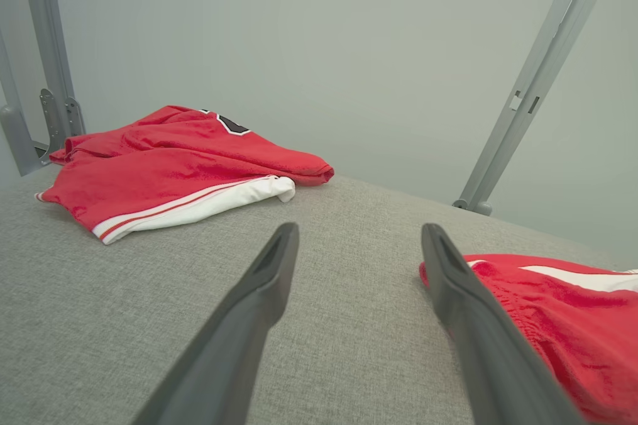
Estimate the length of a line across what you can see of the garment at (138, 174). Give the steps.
Physical size ≈ 23.0 cm
Edge pixels: (37, 198), (272, 143)
Size in pixels = √((272 − 37)² + (198 − 143)²) = 241 px
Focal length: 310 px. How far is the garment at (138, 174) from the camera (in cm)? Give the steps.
Distance = focal length × physical size / size in pixels = 310 × 23.0 / 241 = 29.6 cm
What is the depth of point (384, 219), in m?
0.34
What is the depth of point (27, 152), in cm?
64.2
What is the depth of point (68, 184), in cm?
23.7
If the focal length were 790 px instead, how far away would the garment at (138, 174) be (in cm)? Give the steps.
Distance = focal length × physical size / size in pixels = 790 × 23.0 / 241 = 75.4 cm
